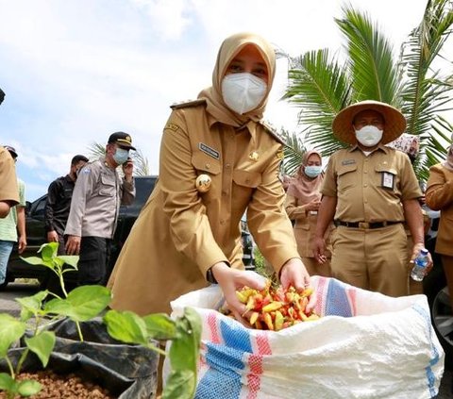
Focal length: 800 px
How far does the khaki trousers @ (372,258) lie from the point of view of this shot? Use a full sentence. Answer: The khaki trousers @ (372,258) appears at a camera distance of 4.088 m.
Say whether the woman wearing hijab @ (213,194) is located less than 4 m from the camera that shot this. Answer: yes
